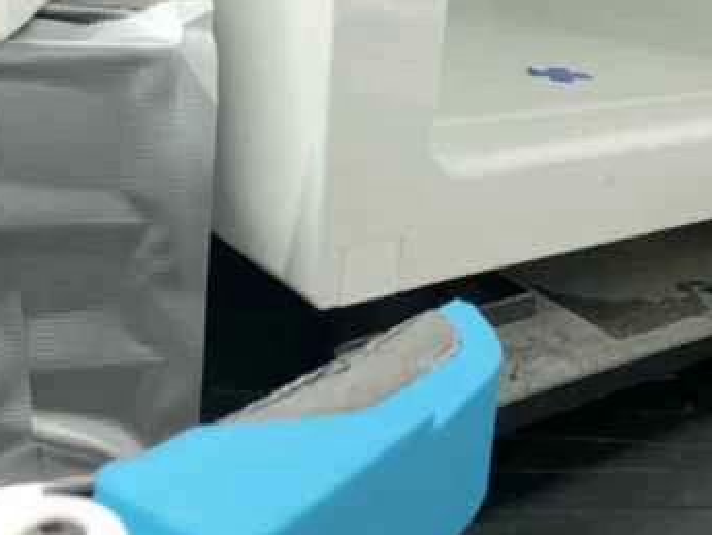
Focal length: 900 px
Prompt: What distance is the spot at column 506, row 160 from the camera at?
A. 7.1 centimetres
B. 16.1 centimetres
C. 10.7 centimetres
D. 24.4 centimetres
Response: D. 24.4 centimetres

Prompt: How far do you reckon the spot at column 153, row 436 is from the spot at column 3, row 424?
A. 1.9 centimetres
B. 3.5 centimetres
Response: B. 3.5 centimetres

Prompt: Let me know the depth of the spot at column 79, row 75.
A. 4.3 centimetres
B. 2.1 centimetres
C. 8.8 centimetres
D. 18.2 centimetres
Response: D. 18.2 centimetres

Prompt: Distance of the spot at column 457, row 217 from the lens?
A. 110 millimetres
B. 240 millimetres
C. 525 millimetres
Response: B. 240 millimetres

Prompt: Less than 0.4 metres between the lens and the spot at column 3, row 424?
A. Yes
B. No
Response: A. Yes

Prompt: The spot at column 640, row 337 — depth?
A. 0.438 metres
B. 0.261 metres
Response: B. 0.261 metres

